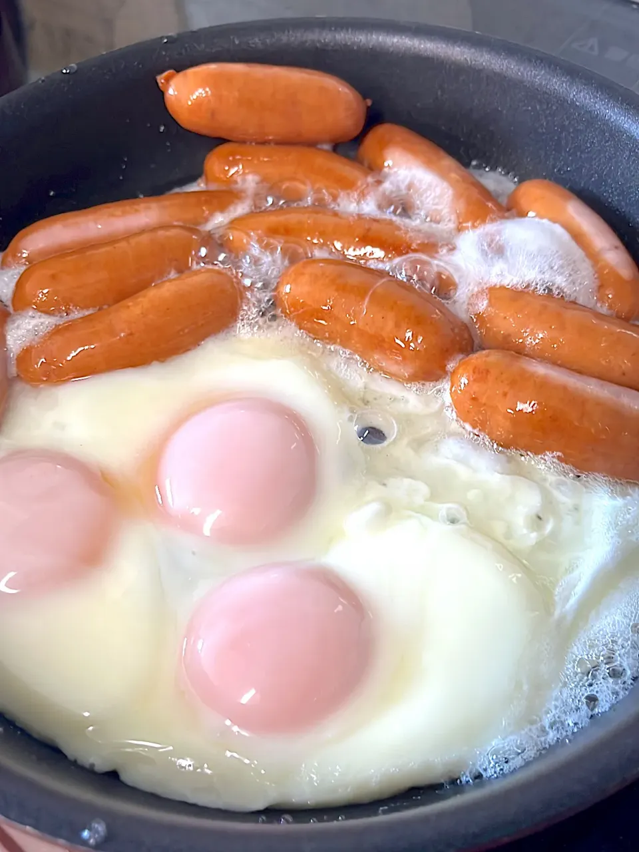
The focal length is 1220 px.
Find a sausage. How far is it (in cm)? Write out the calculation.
Position in the image: (136, 330)
Edge pixels: (18, 373), (239, 291)
Apparent span = √((239 - 18)² + (373 - 291)²) = 236 px
Real span ≈ 6.0 cm
Depth = focal length × real span / apparent span = 1220 × 6.0 / 236 = 31.0 cm
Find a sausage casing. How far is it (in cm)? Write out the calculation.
Position in the image: (263, 103)
Edge pixels: (163, 91), (365, 113)
Apparent span = √((365 - 163)² + (113 - 91)²) = 203 px
Real span ≈ 5.8 cm
Depth = focal length × real span / apparent span = 1220 × 5.8 / 203 = 34.9 cm
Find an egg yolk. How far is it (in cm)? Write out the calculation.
Position in the image: (277, 648)
Edge pixels: (186, 677), (370, 618)
Apparent span = √((370 - 186)² + (677 - 618)²) = 193 px
Real span ≈ 4.2 cm
Depth = focal length × real span / apparent span = 1220 × 4.2 / 193 = 26.5 cm
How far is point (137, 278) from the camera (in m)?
0.33
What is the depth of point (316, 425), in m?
0.30
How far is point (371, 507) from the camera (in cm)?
29.1
